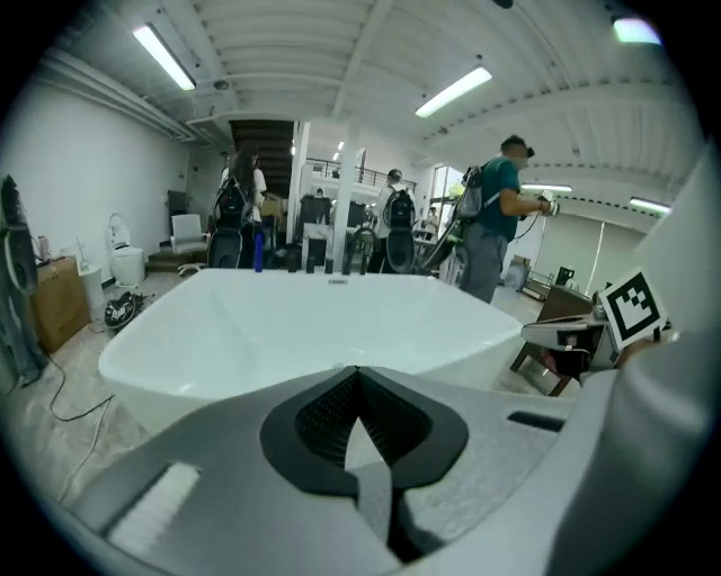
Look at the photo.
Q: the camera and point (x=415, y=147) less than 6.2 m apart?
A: Yes.
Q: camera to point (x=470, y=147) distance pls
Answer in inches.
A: Around 97.5 in.
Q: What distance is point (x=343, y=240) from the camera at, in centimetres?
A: Around 302.7 cm.
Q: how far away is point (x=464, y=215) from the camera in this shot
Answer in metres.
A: Around 0.985 m.
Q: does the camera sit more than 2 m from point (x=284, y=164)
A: Yes.
